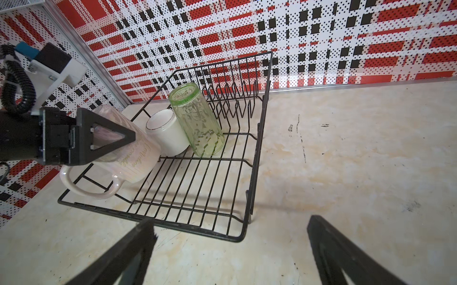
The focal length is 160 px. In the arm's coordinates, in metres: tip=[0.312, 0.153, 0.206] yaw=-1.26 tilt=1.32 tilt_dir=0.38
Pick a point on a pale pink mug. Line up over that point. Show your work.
Pale pink mug: at (128, 152)
Spot straight below the gripper: below the picture
Error right in the picture ≈ -0.198 m
Error up in the picture ≈ 0.158 m
Picture right, in the arm's axes = (cos(yaw), sin(yaw)) = (cos(-1.26), sin(-1.26)) = (0.306, -0.952)
Picture up, in the arm's axes = (-sin(yaw), cos(yaw)) = (0.952, 0.306)
Move = error right · picture right + error up · picture up = -0.198 · (0.306, -0.952) + 0.158 · (0.952, 0.306) = (0.090, 0.237) m
Goal = tip + move = (0.312, 0.153) + (0.090, 0.237) = (0.402, 0.390) m
Distance to move = √(0.090² + 0.237²) = 0.254 m
Lined up to begin with (within 0.02 m)? 0.254 ≥ 0.02, so no
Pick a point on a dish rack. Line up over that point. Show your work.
Dish rack: at (197, 187)
Spot straight below the gripper: below the picture
Error right in the picture ≈ -0.121 m
Error up in the picture ≈ 0.160 m
Picture right, in the arm's axes = (cos(yaw), sin(yaw)) = (cos(-1.26), sin(-1.26)) = (0.306, -0.952)
Picture up, in the arm's axes = (-sin(yaw), cos(yaw)) = (0.952, 0.306)
Move = error right · picture right + error up · picture up = -0.121 · (0.306, -0.952) + 0.160 · (0.952, 0.306) = (0.115, 0.164) m
Goal = tip + move = (0.312, 0.153) + (0.115, 0.164) = (0.427, 0.317) m
Distance to move = √(0.115² + 0.164²) = 0.200 m
Lined up to begin with (within 0.02 m)? 0.200 ≥ 0.02, so no
